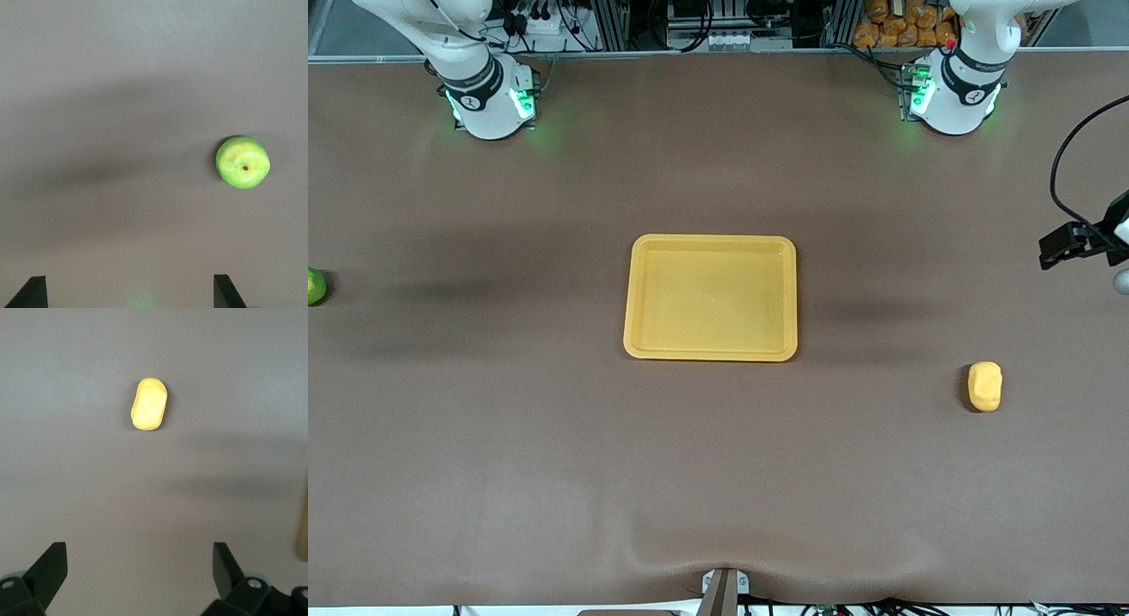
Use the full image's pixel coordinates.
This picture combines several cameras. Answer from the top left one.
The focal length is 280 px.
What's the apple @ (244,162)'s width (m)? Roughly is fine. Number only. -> 0.08
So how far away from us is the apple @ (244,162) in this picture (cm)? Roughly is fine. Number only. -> 43
